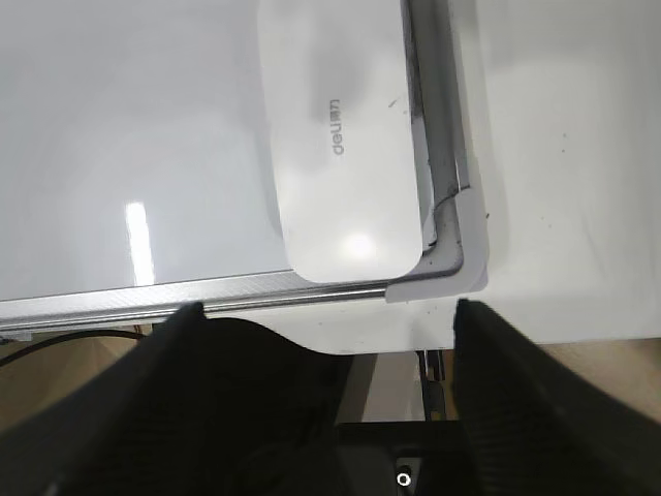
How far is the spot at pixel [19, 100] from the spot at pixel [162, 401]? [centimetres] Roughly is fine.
About 26 cm.

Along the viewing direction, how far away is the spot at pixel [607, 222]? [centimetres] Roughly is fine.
About 24 cm.

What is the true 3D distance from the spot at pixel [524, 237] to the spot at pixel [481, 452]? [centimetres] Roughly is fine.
About 16 cm.

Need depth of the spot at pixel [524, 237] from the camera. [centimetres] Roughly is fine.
About 24 cm.

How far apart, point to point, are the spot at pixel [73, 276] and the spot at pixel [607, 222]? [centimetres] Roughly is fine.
About 28 cm.

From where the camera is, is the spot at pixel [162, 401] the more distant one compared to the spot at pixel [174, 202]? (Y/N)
N.

